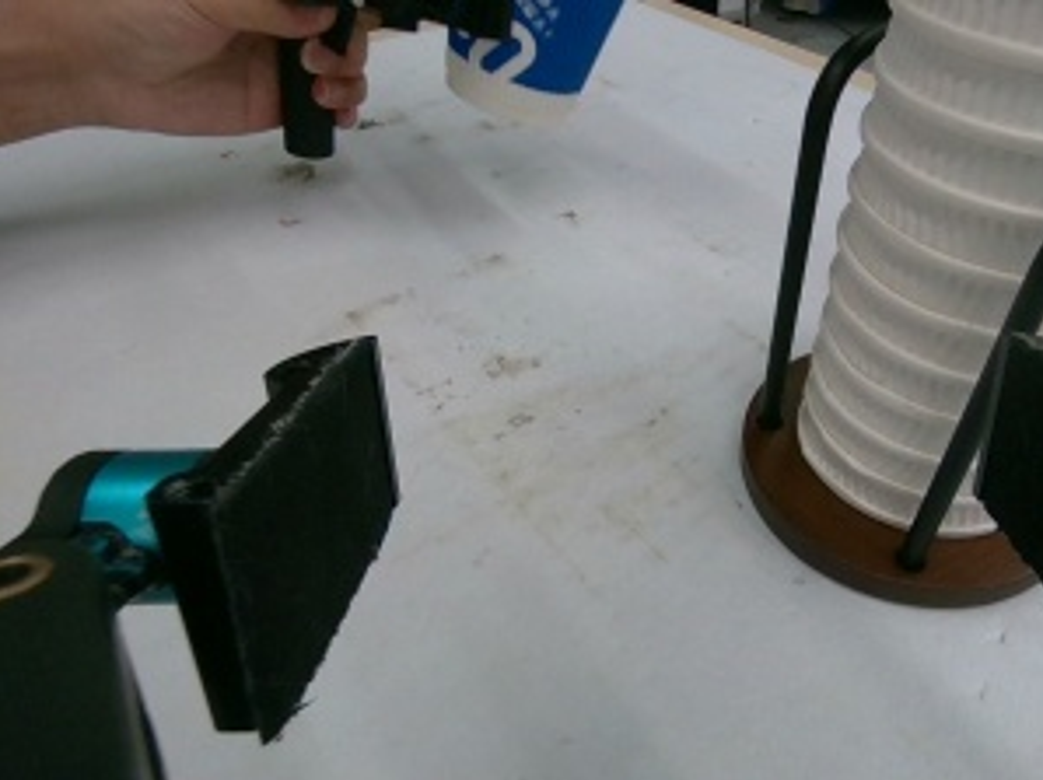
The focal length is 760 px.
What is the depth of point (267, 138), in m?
0.442
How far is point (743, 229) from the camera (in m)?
0.366
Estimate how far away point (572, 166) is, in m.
0.413
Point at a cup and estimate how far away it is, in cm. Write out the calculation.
Pixel: (519, 78)
Edges: (446, 62), (593, 62)
Size in the image = 593 - 446 = 147 px
True size ≈ 6.4 cm
Distance = focal length · true size / size in the image = 760 · 6.4 / 147 = 33.1 cm
